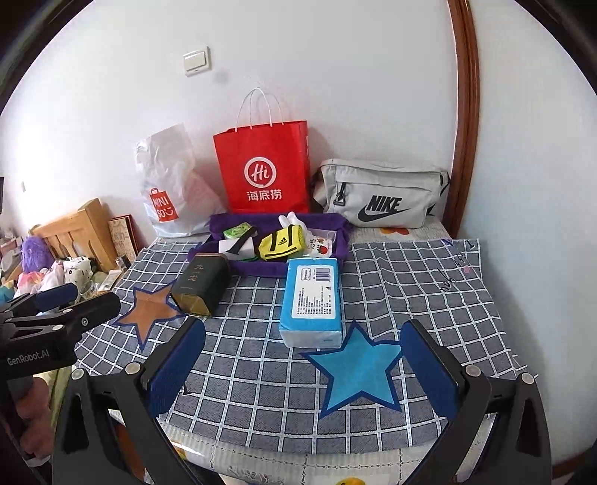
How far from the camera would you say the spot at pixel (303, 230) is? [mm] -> ~524 mm.
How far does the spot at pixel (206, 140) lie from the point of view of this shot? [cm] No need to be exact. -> ~62 cm.
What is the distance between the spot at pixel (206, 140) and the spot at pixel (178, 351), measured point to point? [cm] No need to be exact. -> ~72 cm.
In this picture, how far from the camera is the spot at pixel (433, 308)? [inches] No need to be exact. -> ~15 in.
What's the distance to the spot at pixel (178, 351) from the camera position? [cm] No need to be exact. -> ~8 cm.
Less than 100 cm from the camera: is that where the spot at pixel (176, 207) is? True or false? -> True.
